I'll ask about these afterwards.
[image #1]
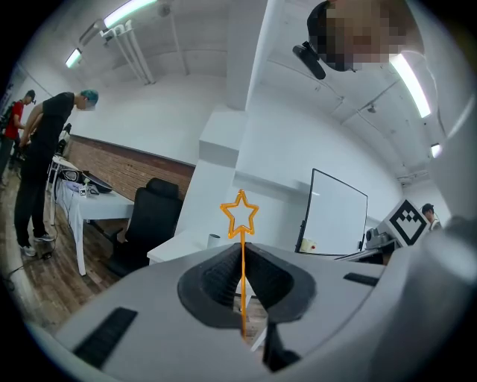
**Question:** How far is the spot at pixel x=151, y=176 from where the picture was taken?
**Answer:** Depth: 1188 mm.

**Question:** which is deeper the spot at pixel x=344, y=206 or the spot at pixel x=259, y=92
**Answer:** The spot at pixel x=259, y=92 is the more distant one.

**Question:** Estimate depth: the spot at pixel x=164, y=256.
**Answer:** Approximately 439 mm.

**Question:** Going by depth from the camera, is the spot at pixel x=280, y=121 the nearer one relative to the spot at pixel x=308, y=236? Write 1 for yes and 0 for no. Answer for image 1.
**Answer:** 0

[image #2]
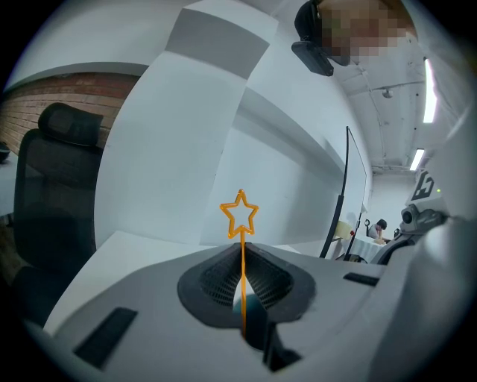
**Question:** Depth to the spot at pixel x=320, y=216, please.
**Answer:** Maybe 1108 mm.

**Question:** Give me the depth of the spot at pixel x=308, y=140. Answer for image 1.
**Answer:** The camera is 1350 mm from the spot at pixel x=308, y=140.

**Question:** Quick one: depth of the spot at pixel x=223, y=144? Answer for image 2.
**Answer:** Close to 375 mm.

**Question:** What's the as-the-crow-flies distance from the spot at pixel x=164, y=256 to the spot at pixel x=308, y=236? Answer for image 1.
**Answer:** About 1166 mm apart.

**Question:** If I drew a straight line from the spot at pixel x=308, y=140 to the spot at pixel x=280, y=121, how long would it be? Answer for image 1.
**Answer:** 475 mm or so.

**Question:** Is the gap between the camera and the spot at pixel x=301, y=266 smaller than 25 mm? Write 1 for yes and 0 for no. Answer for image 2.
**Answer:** 0

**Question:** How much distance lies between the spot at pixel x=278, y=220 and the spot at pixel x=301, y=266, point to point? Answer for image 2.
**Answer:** Looks like 805 mm.

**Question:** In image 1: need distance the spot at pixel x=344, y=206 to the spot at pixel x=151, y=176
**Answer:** Best guess: 2421 mm.

